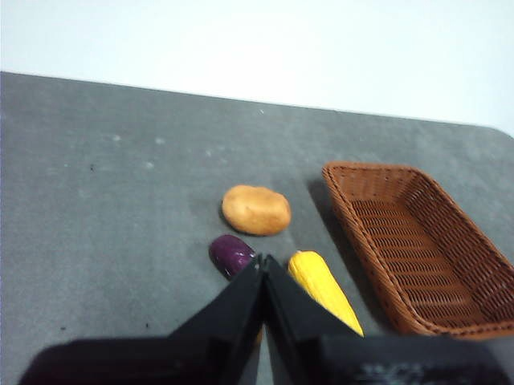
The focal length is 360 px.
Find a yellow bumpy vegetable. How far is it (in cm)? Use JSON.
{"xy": [309, 270], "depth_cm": 40.3}
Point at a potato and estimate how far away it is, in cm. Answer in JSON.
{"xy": [255, 210], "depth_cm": 44.6}
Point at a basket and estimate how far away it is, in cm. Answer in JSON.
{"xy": [443, 281], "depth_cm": 47.9}
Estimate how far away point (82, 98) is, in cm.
64.8
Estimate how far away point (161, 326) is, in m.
0.353
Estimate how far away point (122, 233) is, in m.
0.430
